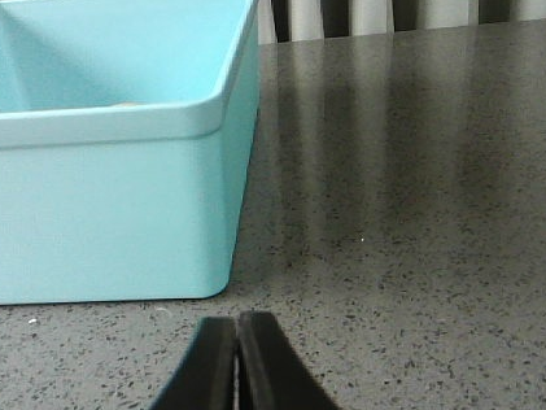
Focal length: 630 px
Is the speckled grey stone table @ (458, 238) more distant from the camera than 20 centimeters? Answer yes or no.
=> yes
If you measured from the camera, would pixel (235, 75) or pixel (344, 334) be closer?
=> pixel (344, 334)
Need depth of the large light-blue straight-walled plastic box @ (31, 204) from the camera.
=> ~27.8 centimeters
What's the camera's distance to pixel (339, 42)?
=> ~73.0 centimeters
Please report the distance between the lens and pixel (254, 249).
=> ~34.9 centimeters
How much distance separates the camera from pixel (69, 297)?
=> ~30.7 centimeters
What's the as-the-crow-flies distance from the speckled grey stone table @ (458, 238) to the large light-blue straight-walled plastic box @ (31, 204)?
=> ~21.6 centimeters
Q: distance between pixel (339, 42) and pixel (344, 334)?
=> ~51.2 centimeters
